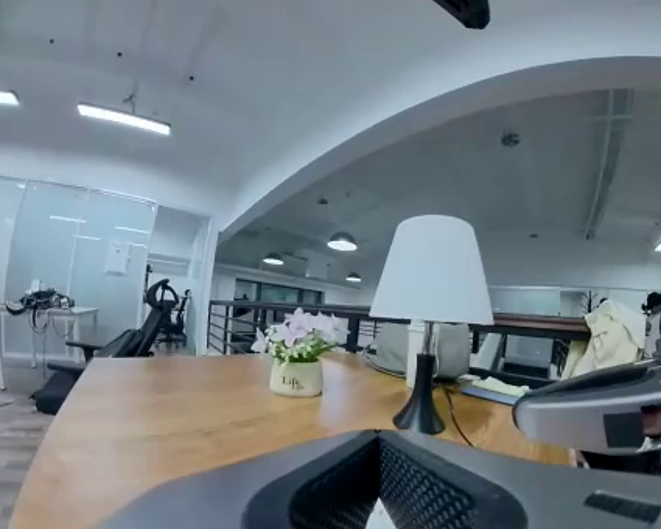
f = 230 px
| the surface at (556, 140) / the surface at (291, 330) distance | 3.5 m. |
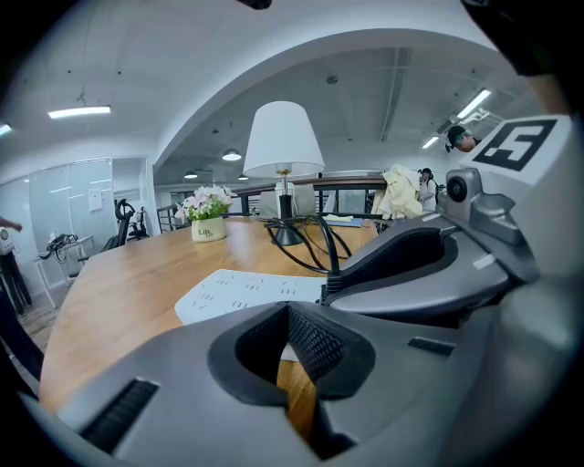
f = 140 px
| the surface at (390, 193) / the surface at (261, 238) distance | 0.6 m. |
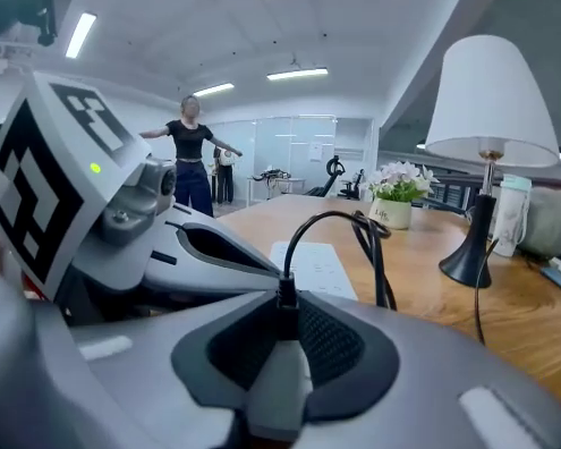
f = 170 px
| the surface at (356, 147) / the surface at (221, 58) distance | 3.9 m. |
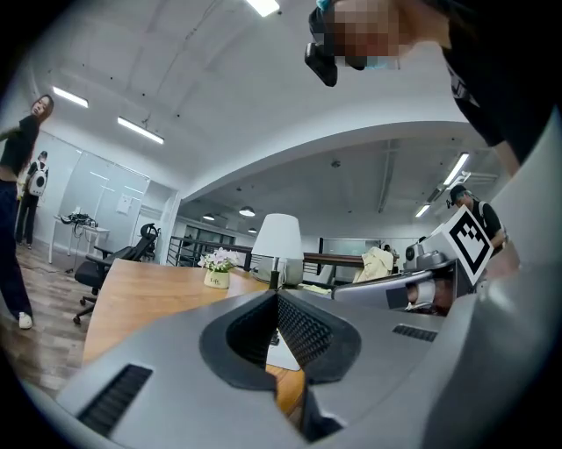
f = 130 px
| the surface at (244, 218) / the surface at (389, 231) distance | 6.1 m. |
